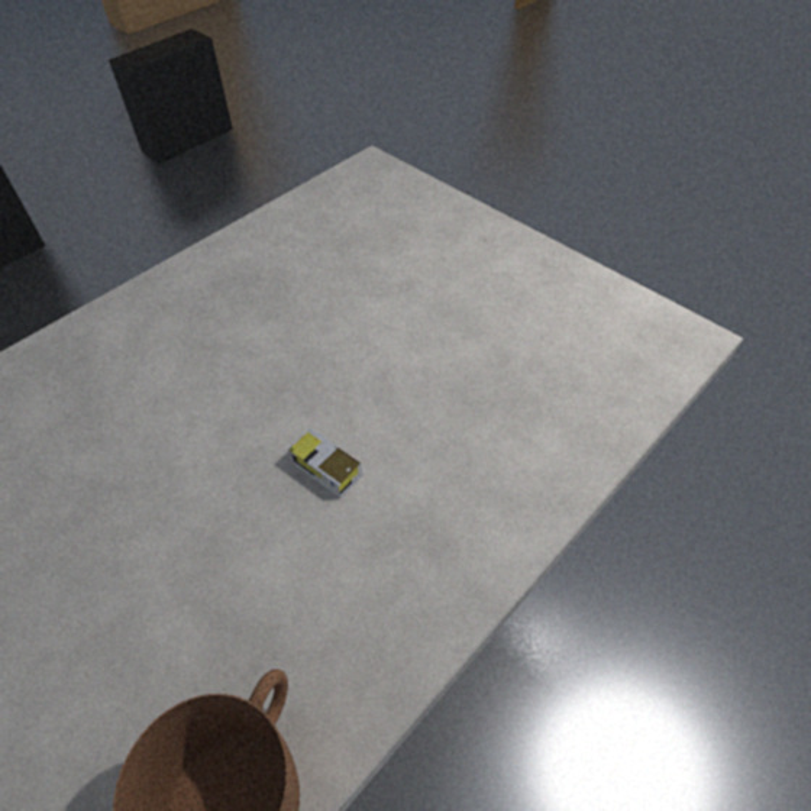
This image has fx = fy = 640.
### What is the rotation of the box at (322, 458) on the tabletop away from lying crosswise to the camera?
38°

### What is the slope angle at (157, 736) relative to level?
89°

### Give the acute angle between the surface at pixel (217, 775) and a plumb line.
90°

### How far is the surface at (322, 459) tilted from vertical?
90°

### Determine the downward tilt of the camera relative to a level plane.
52°

